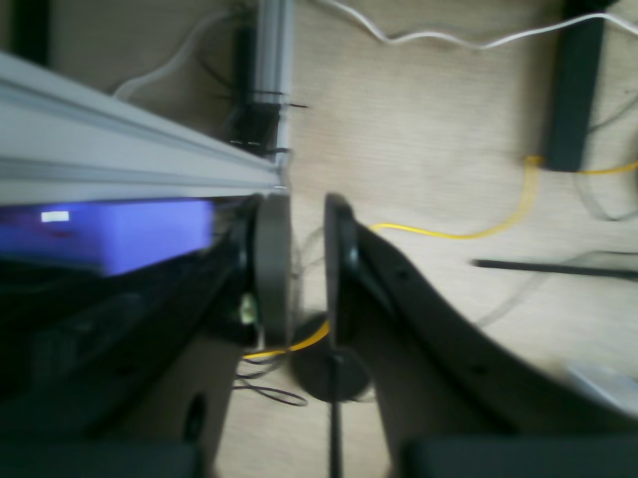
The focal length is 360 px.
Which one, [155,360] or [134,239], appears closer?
[155,360]

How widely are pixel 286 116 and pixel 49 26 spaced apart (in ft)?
1.811

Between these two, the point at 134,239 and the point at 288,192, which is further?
the point at 288,192

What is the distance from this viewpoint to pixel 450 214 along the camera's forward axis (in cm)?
80.2

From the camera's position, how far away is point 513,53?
2.476 feet

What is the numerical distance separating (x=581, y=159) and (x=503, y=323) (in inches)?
15.11

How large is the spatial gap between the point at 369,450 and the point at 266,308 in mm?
942

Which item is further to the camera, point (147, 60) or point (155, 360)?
point (147, 60)

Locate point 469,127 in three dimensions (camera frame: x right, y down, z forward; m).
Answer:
(0.315, -0.235, 0.776)

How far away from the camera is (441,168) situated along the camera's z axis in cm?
78.9

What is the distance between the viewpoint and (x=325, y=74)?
76.5 centimetres

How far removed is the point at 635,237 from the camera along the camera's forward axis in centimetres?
80.2

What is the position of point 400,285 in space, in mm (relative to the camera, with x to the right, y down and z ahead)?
(18, 10, 80)

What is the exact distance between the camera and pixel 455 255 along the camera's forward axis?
0.814 m

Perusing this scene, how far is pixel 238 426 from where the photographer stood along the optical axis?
0.888 meters

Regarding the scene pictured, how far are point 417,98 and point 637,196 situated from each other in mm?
512

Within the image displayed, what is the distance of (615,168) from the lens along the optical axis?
0.783m

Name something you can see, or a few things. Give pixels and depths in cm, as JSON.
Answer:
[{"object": "aluminium rail", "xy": [79, 159], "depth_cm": 17.6}]
